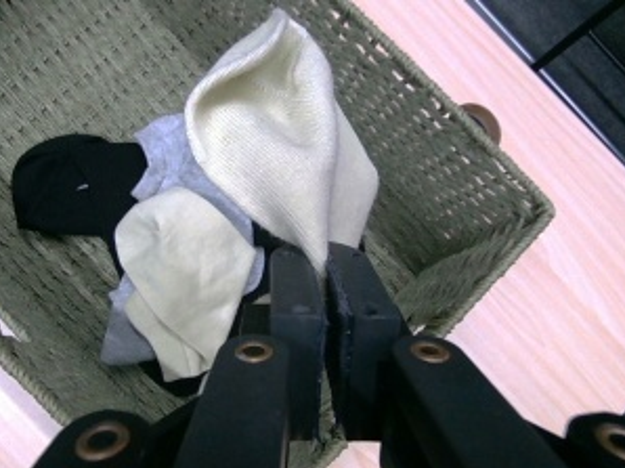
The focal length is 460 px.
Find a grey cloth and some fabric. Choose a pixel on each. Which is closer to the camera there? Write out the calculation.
Grey cloth: at (175, 171), depth ~ 31.9 cm
Fabric: at (275, 145), depth ~ 11.7 cm
Comparison: 11.7 < 31.9
Closer to the camera: fabric
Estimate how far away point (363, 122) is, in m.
0.322
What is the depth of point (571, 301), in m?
0.377
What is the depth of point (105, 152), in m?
0.326
